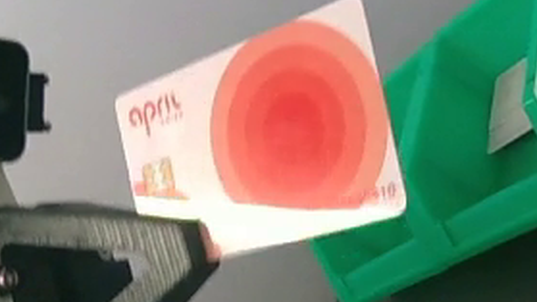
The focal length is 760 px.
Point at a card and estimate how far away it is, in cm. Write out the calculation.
Location: (262, 141)
Edge pixels: (235, 47), (281, 243)
Span in the image = √((281 - 235)² + (243 - 47)²) = 201 px
Physical span ≈ 5.3 cm
Distance from the camera = focal length × physical span / span in the image = 760 × 5.3 / 201 = 20.0 cm
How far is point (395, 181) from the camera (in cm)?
18.0
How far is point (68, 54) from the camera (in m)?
0.625
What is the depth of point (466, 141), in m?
0.532
